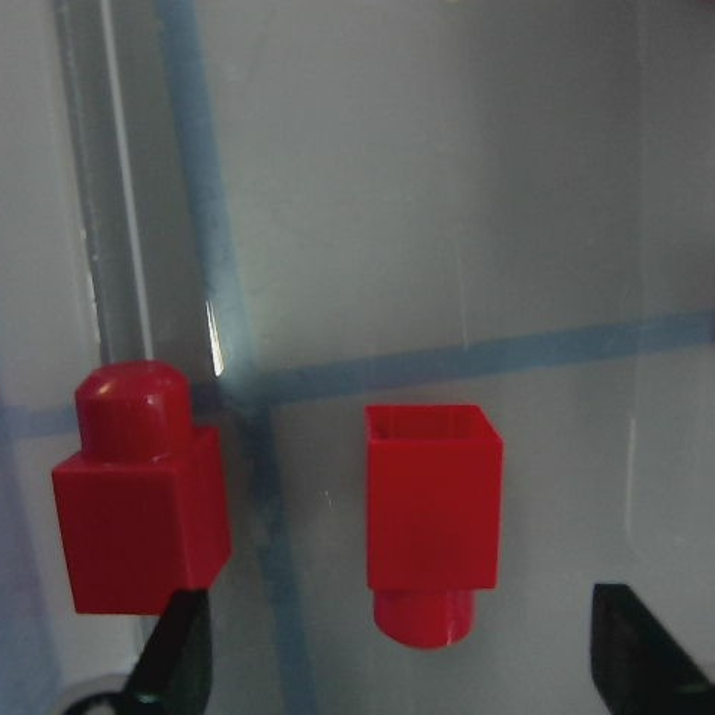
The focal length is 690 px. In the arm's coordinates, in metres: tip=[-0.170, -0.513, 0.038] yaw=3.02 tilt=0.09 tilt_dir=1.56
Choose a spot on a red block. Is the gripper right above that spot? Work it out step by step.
Red block: at (139, 498)
Where the gripper would land: (395, 599)
Offset right in the picture: about -0.059 m
Offset up in the picture: about 0.026 m
Picture right, in the arm's axes = (cos(yaw), sin(yaw)) = (cos(3.02), sin(3.02)) = (-0.993, 0.121)
Picture up, in the arm's axes = (-sin(yaw), cos(yaw)) = (-0.121, -0.993)
Move = offset right * picture right + offset up * picture up = -0.059 * (-0.993, 0.121) + 0.026 * (-0.121, -0.993) = (0.055, -0.033) m
New position = tip + move = (-0.170, -0.513) + (0.055, -0.033) = (-0.115, -0.546) m
Distance to move = sqrt(0.055^2 + (-0.033)^2) = 0.064 m
Lined up (within 0.02 m)? 0.064 >= 0.02, so no
